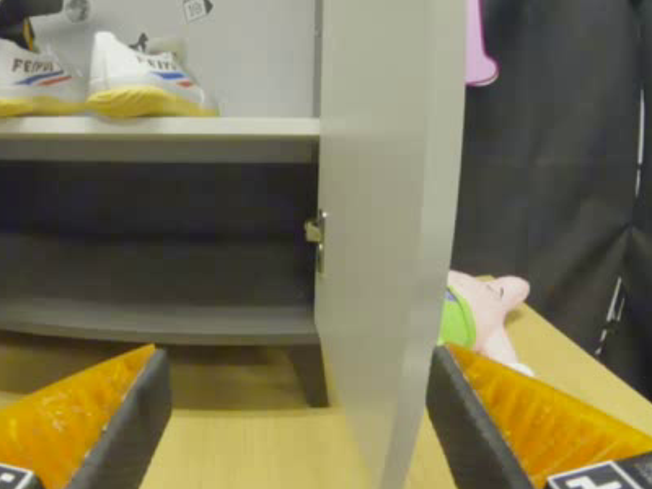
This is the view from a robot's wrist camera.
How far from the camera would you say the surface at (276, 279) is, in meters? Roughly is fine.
0.57
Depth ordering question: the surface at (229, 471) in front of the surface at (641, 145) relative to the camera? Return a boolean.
true
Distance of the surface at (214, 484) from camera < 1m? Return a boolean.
true
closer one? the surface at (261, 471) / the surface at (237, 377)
surface at (261, 471)
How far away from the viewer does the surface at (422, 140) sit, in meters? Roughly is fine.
0.20
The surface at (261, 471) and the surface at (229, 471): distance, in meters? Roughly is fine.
0.03
